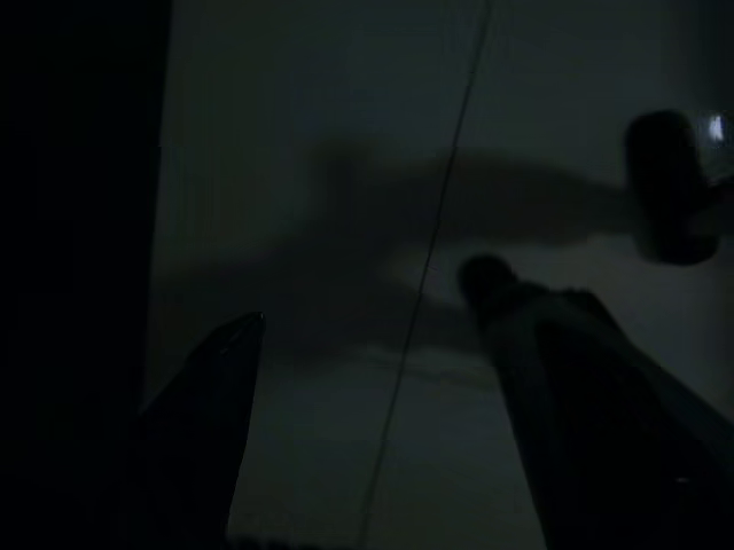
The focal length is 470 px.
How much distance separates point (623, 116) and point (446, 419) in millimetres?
440

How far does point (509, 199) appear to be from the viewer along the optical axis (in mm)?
571

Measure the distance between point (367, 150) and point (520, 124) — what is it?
184mm

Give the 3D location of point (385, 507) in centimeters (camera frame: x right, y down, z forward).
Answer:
(2.2, 33.9, 67.7)

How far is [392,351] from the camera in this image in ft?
2.049

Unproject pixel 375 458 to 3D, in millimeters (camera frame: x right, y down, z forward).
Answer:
(6, 262, 660)

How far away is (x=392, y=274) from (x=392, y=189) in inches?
4.23

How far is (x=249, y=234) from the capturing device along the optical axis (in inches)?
23.66

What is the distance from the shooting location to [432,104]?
55.0cm

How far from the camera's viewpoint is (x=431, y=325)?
614 mm

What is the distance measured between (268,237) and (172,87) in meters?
0.213

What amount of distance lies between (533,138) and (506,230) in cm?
11.4

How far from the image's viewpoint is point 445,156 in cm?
56.2

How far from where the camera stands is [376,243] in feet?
1.935

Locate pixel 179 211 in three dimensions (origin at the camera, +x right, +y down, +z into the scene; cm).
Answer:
(-24.5, -8.0, 59.6)

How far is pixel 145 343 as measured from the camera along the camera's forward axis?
632mm

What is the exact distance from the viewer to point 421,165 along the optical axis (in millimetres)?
566

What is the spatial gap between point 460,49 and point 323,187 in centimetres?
22.5
